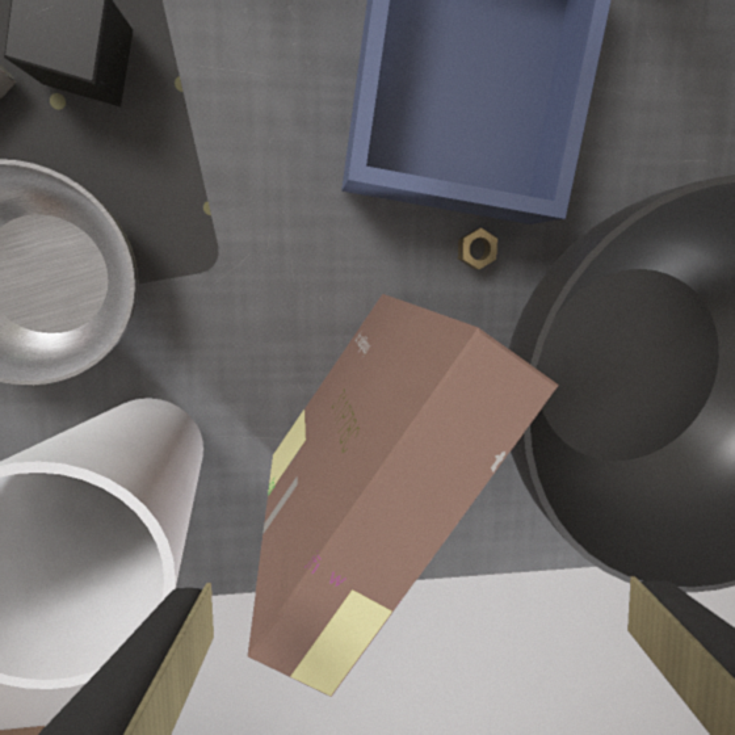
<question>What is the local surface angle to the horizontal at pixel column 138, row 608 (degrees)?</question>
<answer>84°</answer>
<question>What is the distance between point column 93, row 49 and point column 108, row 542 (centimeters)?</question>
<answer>18.6 cm</answer>
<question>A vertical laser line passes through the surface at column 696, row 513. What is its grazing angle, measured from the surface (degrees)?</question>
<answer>31°</answer>
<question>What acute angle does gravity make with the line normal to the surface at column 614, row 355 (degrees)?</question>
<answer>0°</answer>
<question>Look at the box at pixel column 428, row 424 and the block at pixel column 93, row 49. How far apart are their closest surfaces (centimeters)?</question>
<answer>13.6 cm</answer>
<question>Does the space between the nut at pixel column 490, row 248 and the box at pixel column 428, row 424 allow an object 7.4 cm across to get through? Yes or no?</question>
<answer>No</answer>
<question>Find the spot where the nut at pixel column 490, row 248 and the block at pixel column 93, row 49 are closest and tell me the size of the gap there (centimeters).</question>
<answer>15.7 cm</answer>
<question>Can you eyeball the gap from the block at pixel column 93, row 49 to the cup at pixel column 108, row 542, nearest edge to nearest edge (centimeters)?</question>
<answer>12.2 cm</answer>
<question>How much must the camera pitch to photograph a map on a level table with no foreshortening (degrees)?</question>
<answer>13°</answer>
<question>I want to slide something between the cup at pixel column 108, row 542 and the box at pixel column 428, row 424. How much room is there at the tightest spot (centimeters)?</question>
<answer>2.3 cm</answer>
